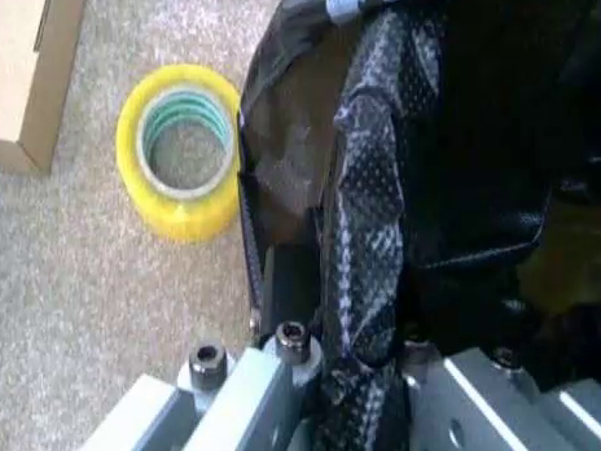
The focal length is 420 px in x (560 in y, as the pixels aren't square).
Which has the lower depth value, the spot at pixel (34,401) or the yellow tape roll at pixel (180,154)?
spot at pixel (34,401)
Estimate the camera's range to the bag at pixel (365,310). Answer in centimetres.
9.2
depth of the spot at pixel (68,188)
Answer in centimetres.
38.4
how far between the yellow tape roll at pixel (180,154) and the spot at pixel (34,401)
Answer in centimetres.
20.4
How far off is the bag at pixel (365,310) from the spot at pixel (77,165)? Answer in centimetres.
38.0
